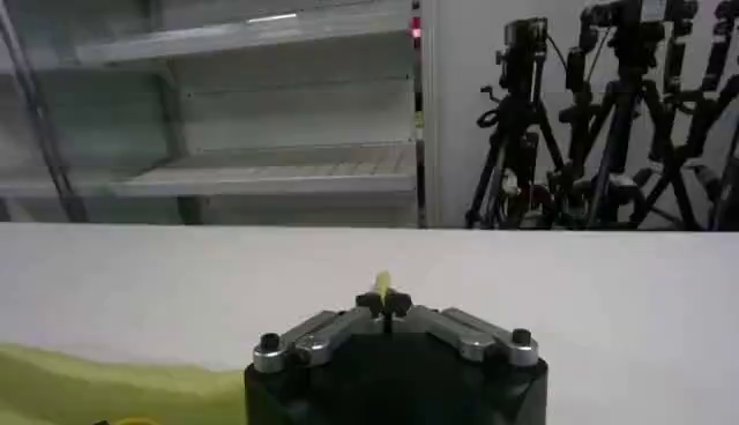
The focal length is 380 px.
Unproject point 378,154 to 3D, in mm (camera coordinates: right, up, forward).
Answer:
(13, 201, 1170)

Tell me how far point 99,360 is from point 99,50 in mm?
1015

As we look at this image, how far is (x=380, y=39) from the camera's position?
1168mm

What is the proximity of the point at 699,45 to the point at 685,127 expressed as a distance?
10.32 inches

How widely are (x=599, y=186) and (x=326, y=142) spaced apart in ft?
2.760

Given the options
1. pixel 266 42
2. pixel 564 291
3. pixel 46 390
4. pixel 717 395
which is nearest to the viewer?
pixel 717 395

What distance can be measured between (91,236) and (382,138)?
0.903 meters

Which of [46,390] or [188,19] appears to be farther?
[188,19]

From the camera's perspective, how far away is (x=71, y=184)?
102.3cm

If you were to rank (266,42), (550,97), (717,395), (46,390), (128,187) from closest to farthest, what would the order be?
(717,395) → (46,390) → (266,42) → (128,187) → (550,97)

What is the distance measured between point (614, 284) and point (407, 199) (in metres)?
0.982

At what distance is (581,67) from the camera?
89.3 cm

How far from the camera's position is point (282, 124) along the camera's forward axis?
52.31 inches

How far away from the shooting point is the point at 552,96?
1.262 meters

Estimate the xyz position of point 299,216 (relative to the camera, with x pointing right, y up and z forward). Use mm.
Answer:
(-275, 13, 1415)

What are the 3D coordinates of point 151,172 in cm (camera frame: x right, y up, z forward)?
(-72.5, 15.4, 123.8)

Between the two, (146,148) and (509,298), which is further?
(146,148)

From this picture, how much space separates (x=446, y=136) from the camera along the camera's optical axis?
53.84 inches

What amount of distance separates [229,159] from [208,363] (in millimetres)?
1096

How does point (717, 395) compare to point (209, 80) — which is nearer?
point (717, 395)

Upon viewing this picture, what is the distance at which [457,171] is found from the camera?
4.627 ft

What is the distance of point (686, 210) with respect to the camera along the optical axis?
1015mm

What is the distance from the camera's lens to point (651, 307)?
30.2 cm
